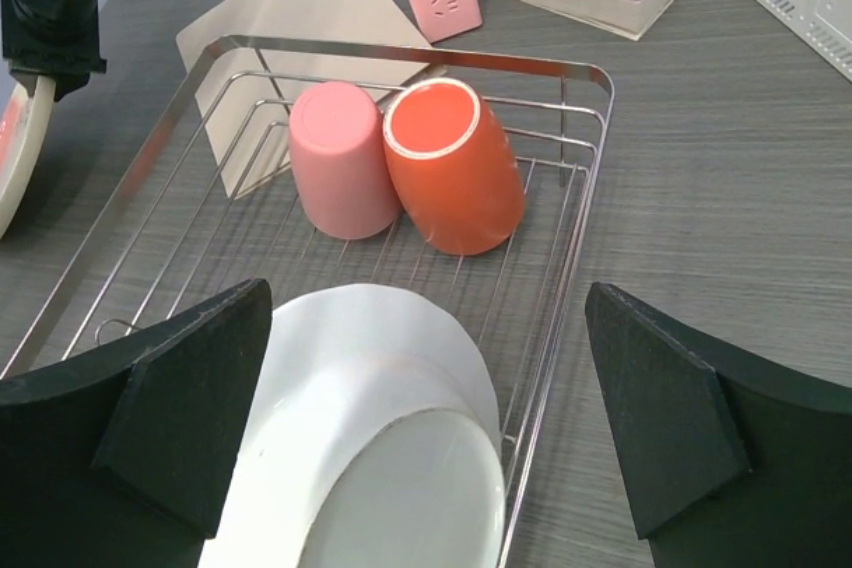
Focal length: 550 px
Q1. Should a rope on the dish rack at <171, 242> be pulled leftwards to centre it in the frame?
A1. no

Q2. If the dish rack at <171, 242> were shoved to the left across the picture, would it head toward the edge or the middle?
A2. the edge

